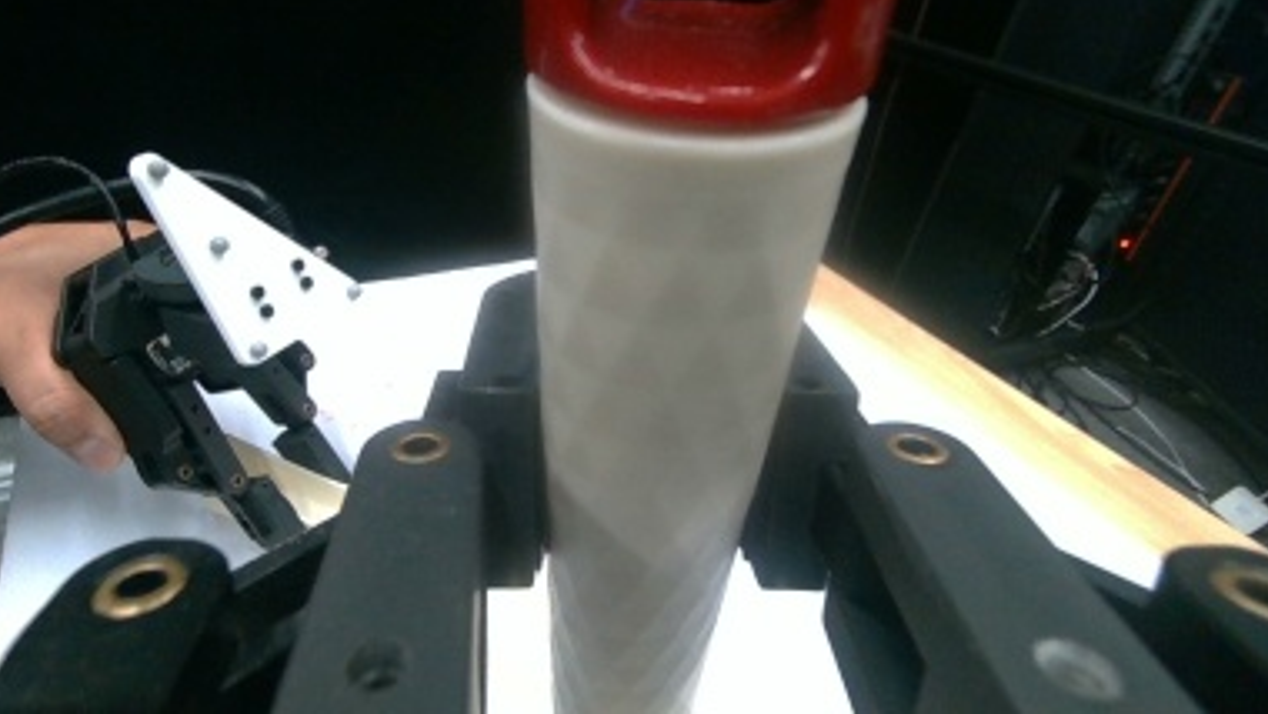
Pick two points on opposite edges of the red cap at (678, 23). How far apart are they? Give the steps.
True size ≈ 2.5 cm
Edges: (525, 23), (889, 23)
Size in pixels = 889 − 525 = 364 px
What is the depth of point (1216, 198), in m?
1.542
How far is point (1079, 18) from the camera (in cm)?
121.3
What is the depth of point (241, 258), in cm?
23.4
